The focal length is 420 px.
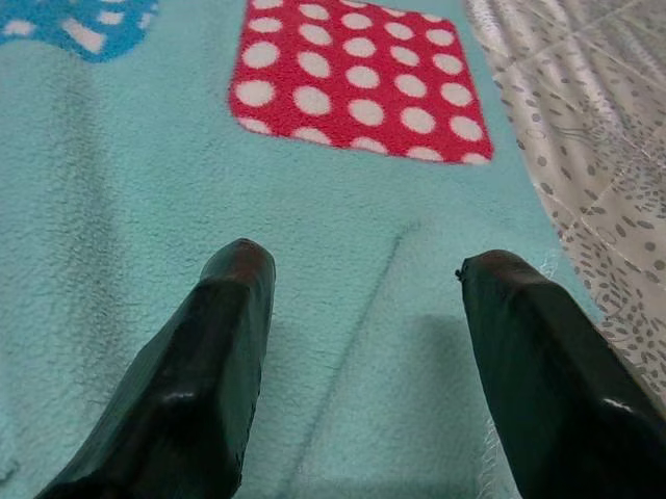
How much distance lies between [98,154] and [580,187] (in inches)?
9.15

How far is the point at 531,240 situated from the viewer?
0.617 feet

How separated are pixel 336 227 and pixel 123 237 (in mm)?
73

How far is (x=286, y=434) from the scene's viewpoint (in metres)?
0.111

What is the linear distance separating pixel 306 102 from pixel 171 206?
0.092 meters

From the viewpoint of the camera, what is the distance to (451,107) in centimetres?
23.5

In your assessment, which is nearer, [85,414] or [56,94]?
[85,414]

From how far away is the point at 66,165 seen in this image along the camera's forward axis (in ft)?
0.469

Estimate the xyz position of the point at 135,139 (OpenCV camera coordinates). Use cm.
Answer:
(-7.6, -4.1, 15.9)

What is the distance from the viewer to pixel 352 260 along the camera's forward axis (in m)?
0.150

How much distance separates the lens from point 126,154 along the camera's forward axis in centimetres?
15.4

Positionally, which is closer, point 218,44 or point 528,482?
point 528,482

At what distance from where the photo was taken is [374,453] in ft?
0.375

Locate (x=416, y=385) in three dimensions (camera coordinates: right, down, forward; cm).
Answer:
(2.5, 4.2, 12.8)

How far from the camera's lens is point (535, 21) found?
0.343 meters

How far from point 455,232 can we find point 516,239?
1.26 inches

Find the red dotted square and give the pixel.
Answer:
(359, 83)
